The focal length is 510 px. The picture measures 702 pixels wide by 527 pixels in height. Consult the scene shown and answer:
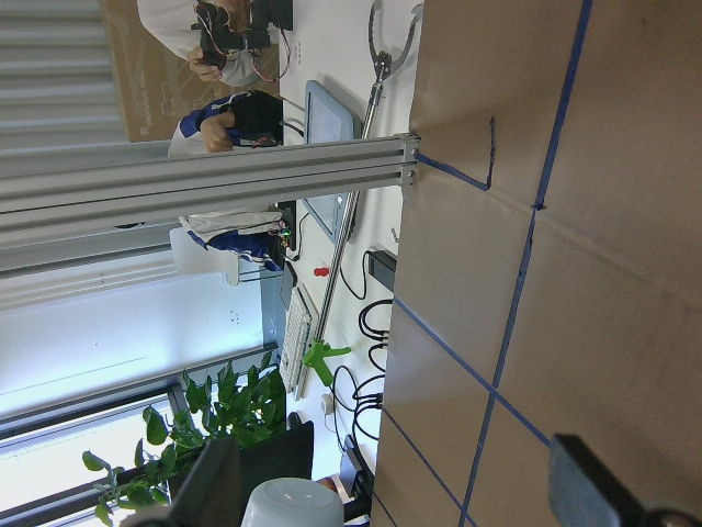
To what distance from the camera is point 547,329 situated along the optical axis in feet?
1.785

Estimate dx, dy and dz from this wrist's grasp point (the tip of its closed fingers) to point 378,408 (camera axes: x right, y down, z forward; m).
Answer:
(0.038, 0.227, 0.838)

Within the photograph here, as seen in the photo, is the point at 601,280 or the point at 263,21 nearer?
the point at 601,280

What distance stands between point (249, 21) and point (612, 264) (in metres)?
1.068

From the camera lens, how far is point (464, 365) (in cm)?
69.1

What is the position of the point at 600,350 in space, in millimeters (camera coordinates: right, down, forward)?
(237, 84, 489)

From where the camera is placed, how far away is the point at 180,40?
1.428 meters

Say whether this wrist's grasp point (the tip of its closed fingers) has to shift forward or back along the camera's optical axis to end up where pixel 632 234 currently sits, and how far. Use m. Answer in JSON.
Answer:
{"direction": "forward", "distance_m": 0.277}

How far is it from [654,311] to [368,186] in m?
0.357

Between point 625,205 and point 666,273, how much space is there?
65 millimetres

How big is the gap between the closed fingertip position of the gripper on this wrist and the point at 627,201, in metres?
0.370

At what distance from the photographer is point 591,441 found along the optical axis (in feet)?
1.709

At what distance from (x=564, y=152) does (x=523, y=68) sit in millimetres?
95

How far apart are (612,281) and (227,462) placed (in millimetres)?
428

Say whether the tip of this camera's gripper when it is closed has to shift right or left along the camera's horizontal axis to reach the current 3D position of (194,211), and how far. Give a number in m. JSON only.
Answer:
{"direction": "left", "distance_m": 0.187}

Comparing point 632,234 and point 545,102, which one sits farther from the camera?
point 545,102

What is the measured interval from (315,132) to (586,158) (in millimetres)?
694

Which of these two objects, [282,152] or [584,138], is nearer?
[584,138]

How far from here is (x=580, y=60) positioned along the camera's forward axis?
44.7cm

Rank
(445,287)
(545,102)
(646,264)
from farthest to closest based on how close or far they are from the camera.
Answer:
(445,287), (545,102), (646,264)

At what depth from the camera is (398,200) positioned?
88.9 cm

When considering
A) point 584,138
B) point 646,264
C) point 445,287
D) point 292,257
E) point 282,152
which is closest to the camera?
point 646,264

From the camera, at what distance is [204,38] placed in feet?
3.925

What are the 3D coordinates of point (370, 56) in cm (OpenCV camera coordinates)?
(2.9, -35.7, 88.0)

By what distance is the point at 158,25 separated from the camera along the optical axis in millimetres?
1402

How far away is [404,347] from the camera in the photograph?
82.4 centimetres

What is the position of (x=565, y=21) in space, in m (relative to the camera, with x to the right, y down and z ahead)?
(0.189, -0.216, 0.453)
